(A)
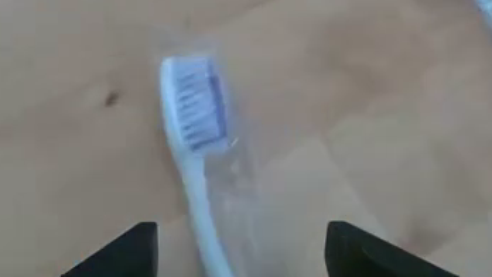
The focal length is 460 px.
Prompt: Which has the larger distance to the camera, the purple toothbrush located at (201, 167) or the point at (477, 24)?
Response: point at (477, 24)

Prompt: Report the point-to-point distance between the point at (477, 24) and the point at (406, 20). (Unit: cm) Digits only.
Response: 2.7

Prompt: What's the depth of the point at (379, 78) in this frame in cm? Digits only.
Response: 15.3

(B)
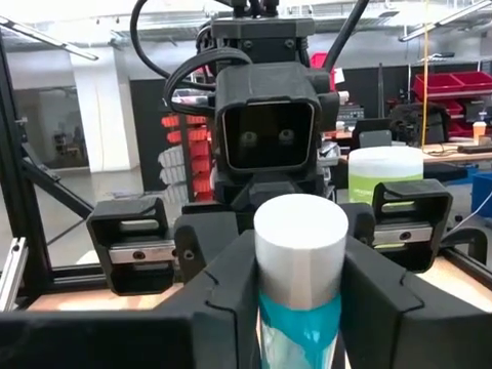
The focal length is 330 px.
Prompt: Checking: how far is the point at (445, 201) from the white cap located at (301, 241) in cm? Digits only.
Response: 12.5

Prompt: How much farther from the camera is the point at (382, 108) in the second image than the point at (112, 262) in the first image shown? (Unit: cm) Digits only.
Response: 436.3

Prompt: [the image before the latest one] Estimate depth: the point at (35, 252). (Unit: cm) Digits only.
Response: 10.9

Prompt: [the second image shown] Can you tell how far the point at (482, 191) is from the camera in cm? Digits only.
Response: 284.4

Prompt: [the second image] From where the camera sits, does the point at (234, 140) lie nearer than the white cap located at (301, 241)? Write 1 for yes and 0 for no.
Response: 0

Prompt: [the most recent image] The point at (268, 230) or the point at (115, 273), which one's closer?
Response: point at (268, 230)

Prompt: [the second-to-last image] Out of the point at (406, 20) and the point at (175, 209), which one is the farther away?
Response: point at (406, 20)

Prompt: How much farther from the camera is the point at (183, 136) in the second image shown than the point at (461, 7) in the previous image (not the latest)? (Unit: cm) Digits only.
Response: 241.7

